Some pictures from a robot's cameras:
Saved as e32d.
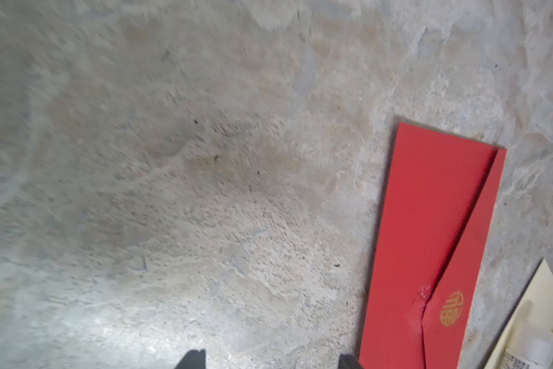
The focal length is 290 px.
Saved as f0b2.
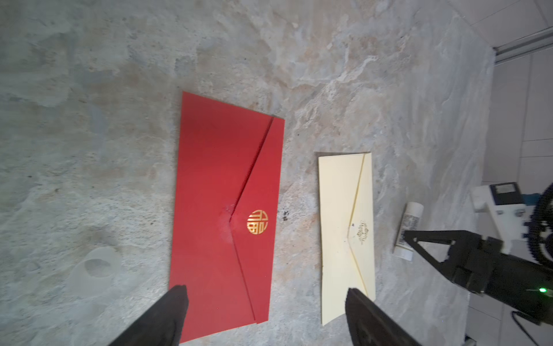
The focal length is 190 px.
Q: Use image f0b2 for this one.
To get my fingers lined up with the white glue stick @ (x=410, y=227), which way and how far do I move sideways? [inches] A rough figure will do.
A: 10 inches right.
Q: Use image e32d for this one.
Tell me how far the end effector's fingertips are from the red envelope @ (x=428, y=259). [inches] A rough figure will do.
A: About 6 inches.
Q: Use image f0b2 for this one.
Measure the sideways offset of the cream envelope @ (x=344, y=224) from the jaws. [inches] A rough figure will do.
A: 5 inches right.
